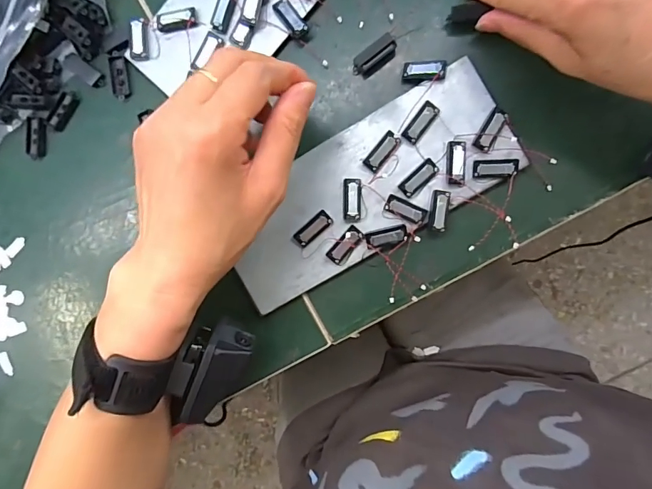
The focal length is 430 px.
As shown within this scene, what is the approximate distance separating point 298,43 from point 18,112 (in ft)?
0.680

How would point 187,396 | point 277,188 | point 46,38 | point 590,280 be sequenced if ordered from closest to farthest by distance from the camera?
point 277,188 → point 187,396 → point 46,38 → point 590,280

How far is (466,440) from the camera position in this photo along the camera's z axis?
11.72 inches

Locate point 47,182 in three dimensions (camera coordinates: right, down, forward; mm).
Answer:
(-204, -45, 315)

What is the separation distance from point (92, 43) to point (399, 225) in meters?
0.245

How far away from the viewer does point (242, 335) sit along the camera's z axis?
26.9 centimetres

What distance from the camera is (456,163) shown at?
275mm

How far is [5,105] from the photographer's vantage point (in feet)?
1.007

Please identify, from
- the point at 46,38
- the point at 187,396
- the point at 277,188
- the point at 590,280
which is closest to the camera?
the point at 277,188

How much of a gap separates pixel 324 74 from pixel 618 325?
98.6cm

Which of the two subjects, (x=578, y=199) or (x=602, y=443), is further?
(x=578, y=199)

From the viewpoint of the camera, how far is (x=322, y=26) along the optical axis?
0.290 m

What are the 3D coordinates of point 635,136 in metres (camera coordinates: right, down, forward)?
(0.190, -0.066, 0.263)

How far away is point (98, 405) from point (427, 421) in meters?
0.230

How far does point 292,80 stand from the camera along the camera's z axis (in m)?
0.225

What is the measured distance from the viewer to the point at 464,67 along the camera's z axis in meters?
0.274

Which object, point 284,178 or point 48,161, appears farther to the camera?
point 48,161

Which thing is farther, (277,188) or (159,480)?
(159,480)

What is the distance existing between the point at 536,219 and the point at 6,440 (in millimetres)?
421

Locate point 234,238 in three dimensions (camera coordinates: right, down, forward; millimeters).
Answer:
(-47, -3, 219)

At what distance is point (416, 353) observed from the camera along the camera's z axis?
45.3 cm

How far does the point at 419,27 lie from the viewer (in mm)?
285

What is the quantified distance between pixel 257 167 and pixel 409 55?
142mm
